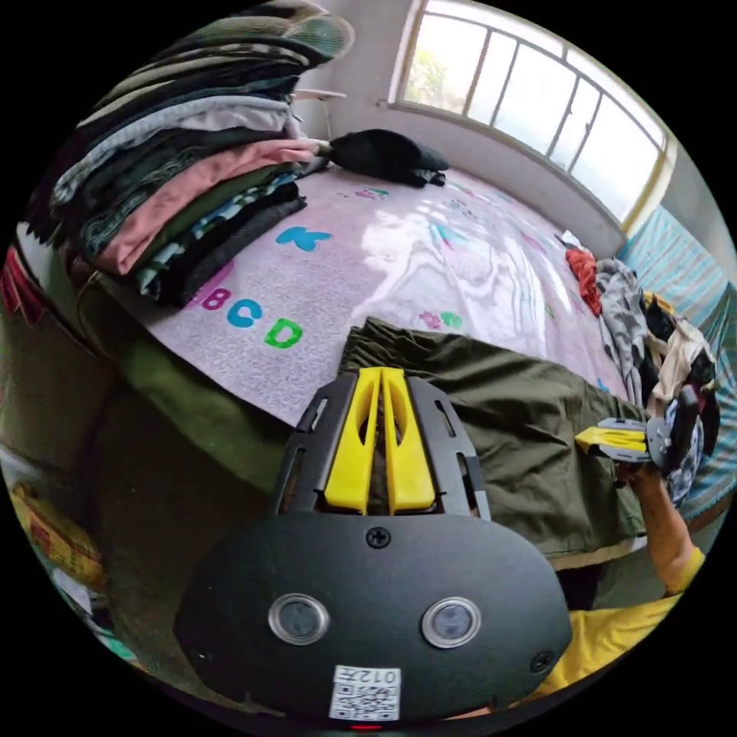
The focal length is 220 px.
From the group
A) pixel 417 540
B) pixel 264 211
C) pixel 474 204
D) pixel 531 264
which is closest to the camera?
pixel 417 540

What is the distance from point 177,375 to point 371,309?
280mm

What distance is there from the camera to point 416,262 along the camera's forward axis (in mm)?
396

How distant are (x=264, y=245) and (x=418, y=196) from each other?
62.4cm

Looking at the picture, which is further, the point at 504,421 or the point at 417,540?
the point at 504,421

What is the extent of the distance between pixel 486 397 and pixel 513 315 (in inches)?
9.87

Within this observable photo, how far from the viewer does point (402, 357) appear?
0.872ft

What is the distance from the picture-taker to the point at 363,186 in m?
0.607

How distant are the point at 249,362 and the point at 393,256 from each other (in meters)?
0.328

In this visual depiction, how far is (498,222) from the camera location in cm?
70.8

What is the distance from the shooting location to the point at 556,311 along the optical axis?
46.1 centimetres

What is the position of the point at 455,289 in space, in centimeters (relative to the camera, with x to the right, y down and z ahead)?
(16.3, -16.4, 37.7)

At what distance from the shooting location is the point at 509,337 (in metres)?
0.346

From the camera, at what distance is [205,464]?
187 millimetres

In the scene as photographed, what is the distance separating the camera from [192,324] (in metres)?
0.244

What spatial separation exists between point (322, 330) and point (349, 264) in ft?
0.528

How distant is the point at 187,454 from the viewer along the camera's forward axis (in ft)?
0.611

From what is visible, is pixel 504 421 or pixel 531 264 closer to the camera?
pixel 504 421

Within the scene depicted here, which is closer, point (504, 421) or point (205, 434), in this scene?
point (205, 434)

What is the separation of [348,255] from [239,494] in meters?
0.405

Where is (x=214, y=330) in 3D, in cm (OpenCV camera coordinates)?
(-21.0, -6.0, 24.6)

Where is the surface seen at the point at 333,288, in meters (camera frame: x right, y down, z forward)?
(-0.057, -0.135, 0.318)

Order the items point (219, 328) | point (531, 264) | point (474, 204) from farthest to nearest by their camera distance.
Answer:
point (474, 204) → point (531, 264) → point (219, 328)
